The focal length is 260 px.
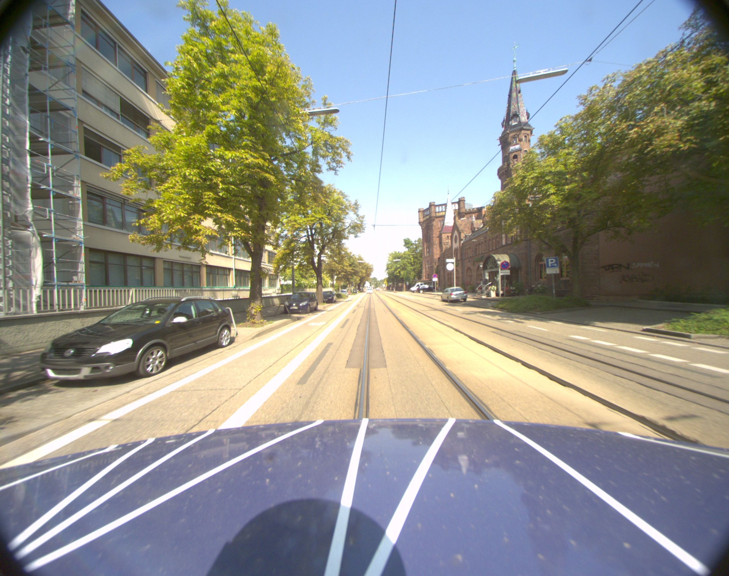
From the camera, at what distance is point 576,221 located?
15.4 m

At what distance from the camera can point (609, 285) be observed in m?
17.3

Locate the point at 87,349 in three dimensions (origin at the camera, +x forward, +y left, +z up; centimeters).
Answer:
(446, 486, -101)

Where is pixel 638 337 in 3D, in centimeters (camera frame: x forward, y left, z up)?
(794, -844, -145)

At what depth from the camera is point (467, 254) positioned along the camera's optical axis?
39460 millimetres

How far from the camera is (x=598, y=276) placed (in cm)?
1756

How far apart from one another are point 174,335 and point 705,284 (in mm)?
26345

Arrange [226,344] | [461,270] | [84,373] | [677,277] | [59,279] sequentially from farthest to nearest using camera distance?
[461,270], [677,277], [59,279], [226,344], [84,373]

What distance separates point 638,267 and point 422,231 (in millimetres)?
57792

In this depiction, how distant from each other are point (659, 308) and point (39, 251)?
28947 mm

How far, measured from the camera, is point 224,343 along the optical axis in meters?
7.57

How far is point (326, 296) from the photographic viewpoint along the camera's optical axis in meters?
28.8

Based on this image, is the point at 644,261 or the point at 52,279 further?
the point at 644,261

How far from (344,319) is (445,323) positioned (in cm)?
541

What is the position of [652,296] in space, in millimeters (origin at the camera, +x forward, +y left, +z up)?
(15638, -17486, -363)

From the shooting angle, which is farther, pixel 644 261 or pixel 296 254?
pixel 296 254

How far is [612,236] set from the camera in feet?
56.1

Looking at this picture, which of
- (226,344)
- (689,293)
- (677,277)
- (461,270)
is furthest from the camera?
(461,270)

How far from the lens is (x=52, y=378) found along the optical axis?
4261mm

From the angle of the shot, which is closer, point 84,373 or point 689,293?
point 84,373

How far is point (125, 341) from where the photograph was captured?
189 inches

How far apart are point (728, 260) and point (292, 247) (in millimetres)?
30296

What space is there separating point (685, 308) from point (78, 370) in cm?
2310
